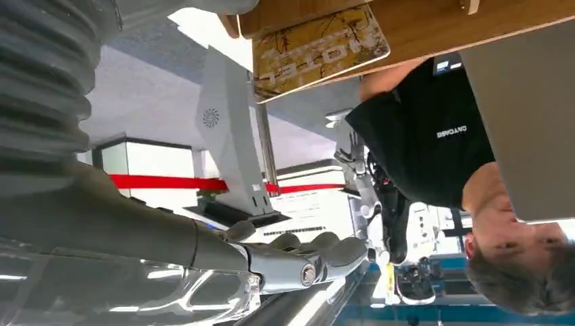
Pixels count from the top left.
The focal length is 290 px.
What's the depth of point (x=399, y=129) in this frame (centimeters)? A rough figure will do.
71
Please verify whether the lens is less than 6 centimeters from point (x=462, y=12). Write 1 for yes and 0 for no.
0
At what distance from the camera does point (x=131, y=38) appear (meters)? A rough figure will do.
1.54
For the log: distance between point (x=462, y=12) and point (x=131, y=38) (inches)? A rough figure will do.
70
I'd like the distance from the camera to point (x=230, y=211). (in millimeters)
1251
